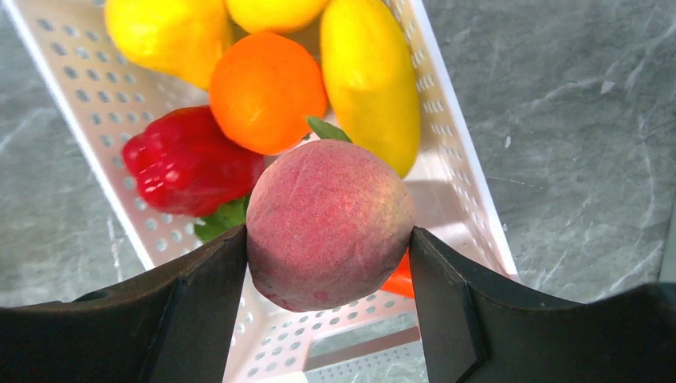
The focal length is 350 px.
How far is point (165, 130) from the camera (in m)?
0.199
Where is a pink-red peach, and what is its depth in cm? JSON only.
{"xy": [332, 211], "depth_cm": 12.3}
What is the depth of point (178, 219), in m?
0.251
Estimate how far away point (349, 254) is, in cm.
12.4
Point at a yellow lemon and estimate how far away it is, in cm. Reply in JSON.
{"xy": [170, 33], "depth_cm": 20.6}
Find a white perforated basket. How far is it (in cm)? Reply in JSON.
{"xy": [113, 96], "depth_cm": 23.4}
